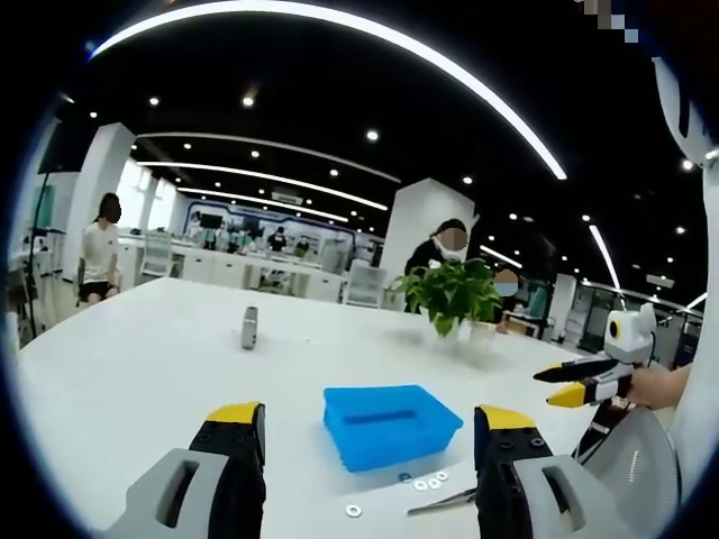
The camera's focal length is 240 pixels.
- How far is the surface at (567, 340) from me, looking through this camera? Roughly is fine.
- approximately 164 in
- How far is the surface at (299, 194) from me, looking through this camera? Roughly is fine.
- approximately 189 in
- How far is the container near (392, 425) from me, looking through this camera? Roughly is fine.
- approximately 13 in
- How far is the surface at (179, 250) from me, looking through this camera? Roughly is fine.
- approximately 80 in
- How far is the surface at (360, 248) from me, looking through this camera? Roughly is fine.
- approximately 200 in
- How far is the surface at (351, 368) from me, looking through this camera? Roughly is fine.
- approximately 20 in
